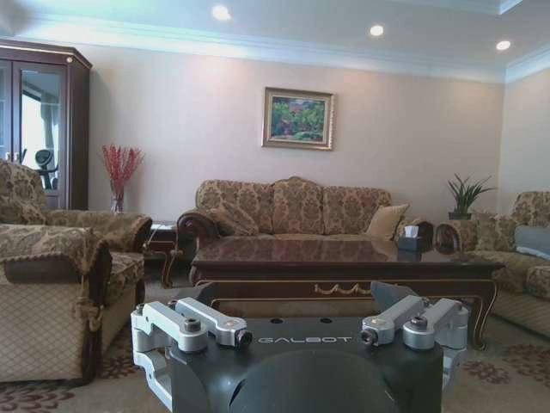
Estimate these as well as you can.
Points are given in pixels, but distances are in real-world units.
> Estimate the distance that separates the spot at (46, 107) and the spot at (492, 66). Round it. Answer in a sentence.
A string stretched from the spot at (46, 107) to the spot at (492, 66) would measure 5.0 meters.
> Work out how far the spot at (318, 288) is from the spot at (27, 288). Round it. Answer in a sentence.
A string stretched from the spot at (318, 288) to the spot at (27, 288) would measure 1.3 meters.
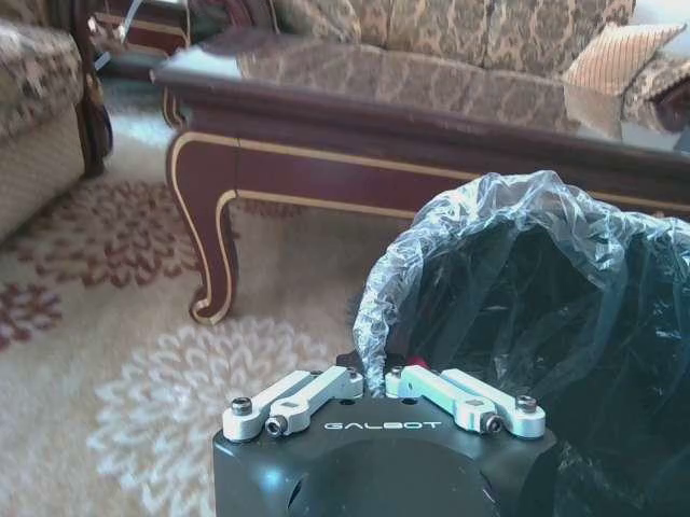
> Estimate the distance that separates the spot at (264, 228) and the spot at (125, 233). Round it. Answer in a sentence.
A string stretched from the spot at (264, 228) to the spot at (125, 233) would measure 0.4 meters.
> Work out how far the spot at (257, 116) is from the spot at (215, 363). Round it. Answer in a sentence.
A string stretched from the spot at (257, 116) to the spot at (215, 363) would measure 0.5 meters.
